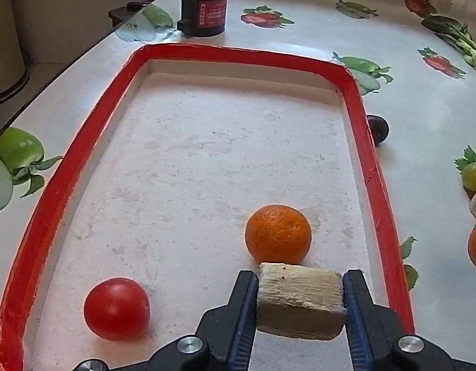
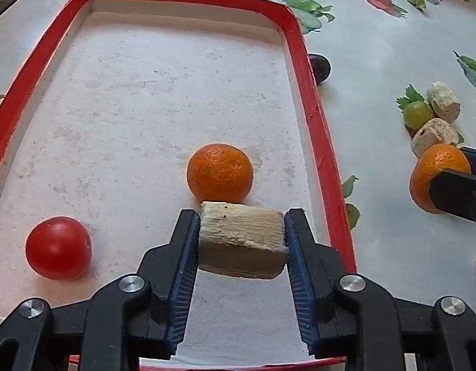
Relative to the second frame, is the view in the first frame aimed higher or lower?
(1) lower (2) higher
2
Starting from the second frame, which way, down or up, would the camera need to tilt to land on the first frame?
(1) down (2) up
2
